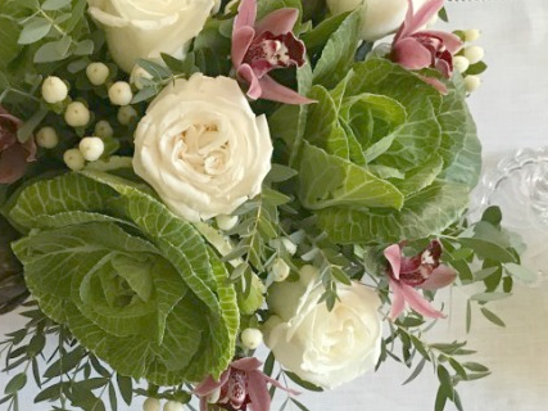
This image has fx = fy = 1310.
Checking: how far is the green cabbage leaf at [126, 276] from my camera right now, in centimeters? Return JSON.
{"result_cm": 69.1}
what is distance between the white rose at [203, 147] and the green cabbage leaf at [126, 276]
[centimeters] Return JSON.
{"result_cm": 8.4}
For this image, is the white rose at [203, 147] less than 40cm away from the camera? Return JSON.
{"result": false}
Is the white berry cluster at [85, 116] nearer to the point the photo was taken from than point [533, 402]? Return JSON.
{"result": true}
